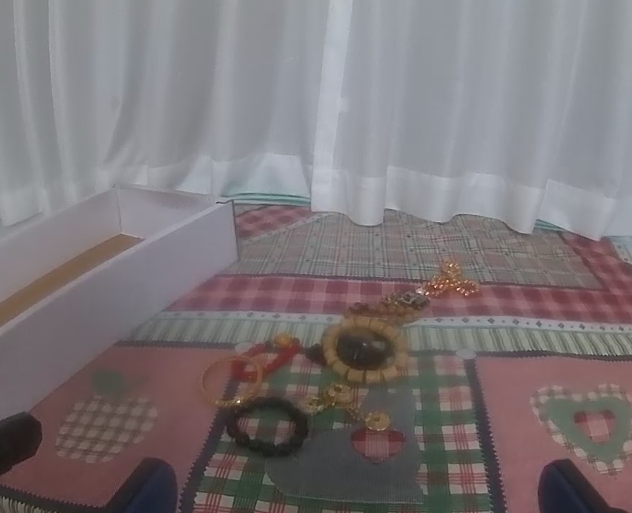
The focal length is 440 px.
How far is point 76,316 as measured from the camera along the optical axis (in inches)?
17.39

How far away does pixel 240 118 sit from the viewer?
2.819 ft

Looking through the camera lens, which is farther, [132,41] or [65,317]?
[132,41]

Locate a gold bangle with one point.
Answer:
(231, 383)

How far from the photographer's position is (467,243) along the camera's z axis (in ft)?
2.333

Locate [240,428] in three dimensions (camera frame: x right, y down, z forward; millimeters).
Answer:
(-72, 155, 377)

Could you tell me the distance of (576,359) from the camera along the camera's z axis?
1.428ft

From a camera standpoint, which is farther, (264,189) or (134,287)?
(264,189)

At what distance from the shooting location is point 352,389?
1.374 ft

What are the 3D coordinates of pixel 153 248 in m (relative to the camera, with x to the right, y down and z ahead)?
(-0.204, -0.014, 0.529)

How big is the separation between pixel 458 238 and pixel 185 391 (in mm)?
518

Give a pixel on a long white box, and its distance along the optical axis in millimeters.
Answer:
(77, 294), 440 millimeters

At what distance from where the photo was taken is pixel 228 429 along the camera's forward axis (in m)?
0.370

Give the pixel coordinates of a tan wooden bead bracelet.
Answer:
[367,352]

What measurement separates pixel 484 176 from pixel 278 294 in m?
0.469

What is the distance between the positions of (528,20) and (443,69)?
7.58 inches

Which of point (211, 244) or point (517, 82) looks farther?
point (517, 82)

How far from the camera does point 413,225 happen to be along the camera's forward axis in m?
0.784

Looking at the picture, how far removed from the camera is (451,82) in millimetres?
698

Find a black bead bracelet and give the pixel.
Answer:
(267, 428)

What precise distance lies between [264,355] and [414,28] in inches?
23.80

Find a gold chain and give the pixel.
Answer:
(450, 283)
